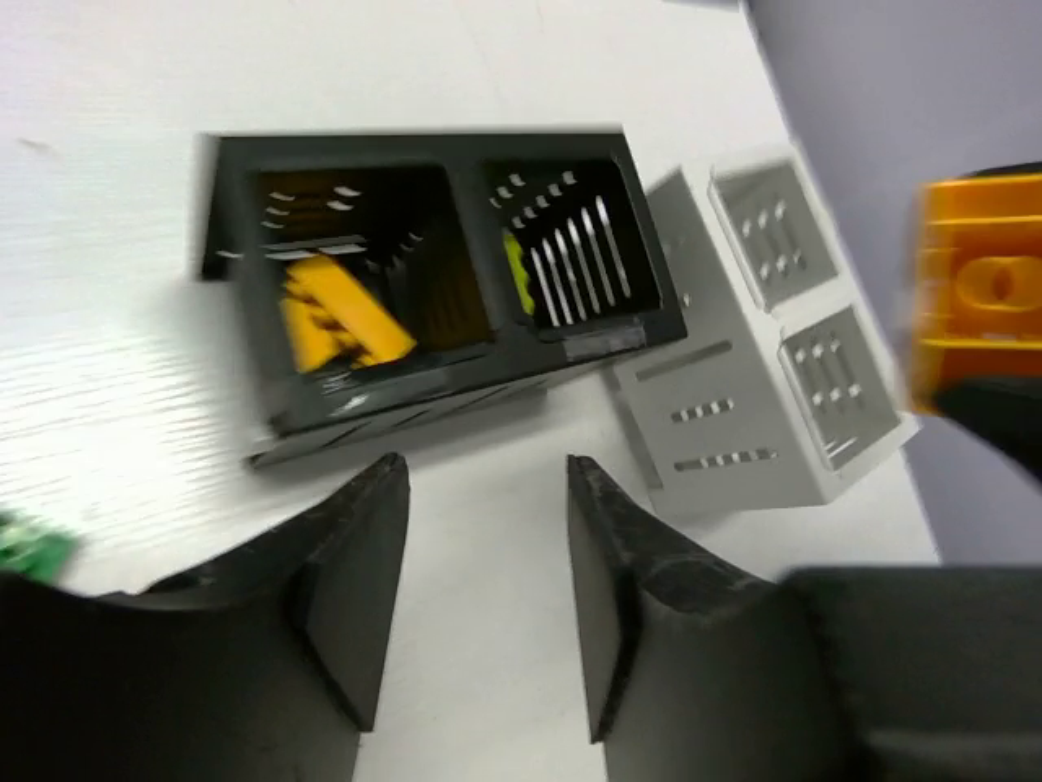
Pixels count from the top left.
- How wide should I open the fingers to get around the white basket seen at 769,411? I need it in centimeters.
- around 15.4 cm
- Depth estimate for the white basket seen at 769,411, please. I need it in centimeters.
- around 33.3 cm
